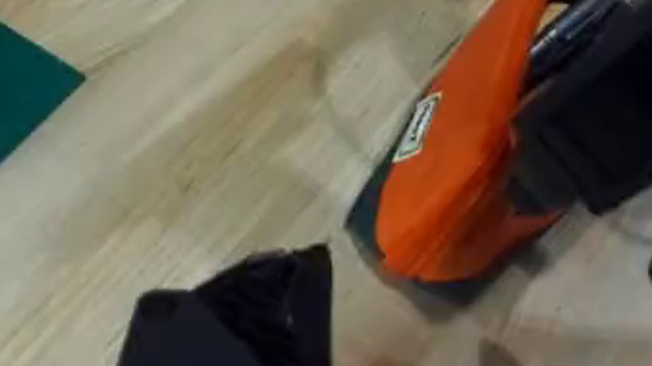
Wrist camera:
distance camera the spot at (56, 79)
around 38.1 cm

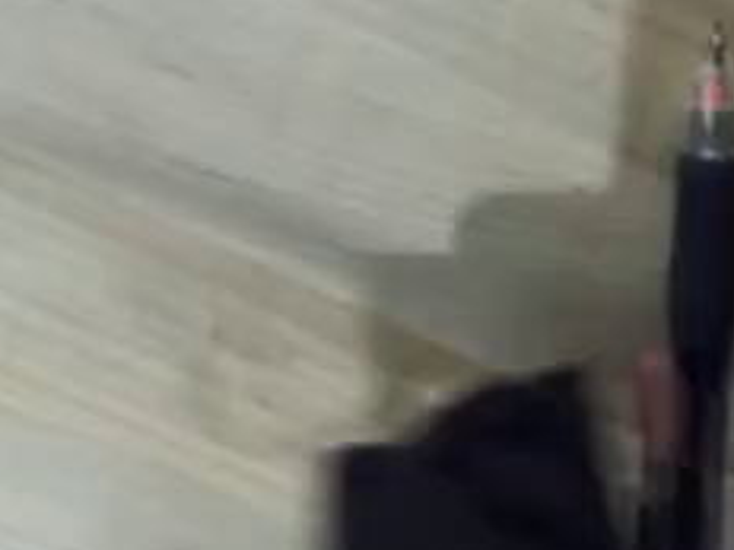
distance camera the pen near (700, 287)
around 18.6 cm

